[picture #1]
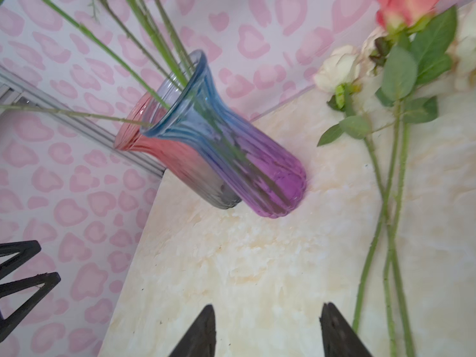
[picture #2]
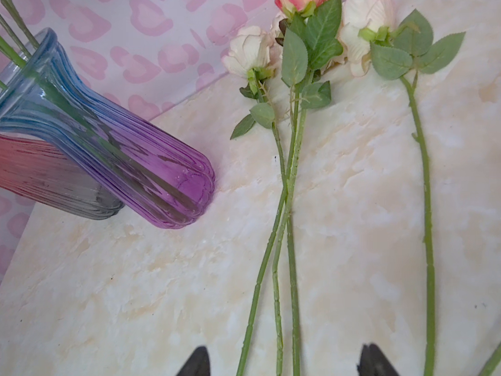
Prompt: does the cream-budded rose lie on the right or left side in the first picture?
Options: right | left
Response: right

